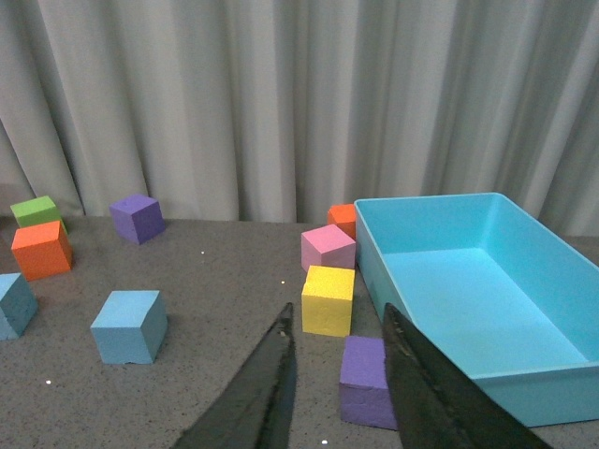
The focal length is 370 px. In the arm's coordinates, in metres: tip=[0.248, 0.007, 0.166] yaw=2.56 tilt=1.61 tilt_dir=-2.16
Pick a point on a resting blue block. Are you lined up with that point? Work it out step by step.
Resting blue block: pixel (129, 325)
Going straight down, the gripper lands: below the image
Offset right in the image ≈ -0.195 m
Offset up in the image ≈ 0.222 m
Image right, in the arm's axes = (cos(yaw), sin(yaw)) = (cos(2.56), sin(2.56)) = (-0.836, 0.549)
Image up, in the arm's axes = (-sin(yaw), cos(yaw)) = (-0.549, -0.836)
Move = offset right × image right + offset up × image up = -0.195 × (-0.836, 0.549) + 0.222 × (-0.549, -0.836) = (0.041, -0.293) m
Target = tip + move = (0.248, 0.007) + (0.041, -0.293) = (0.289, -0.286) m
Distance to move = √(0.041² + (-0.293)²) = 0.296 m
Lined up (within 0.02 m)? 0.296 ≥ 0.02, so no
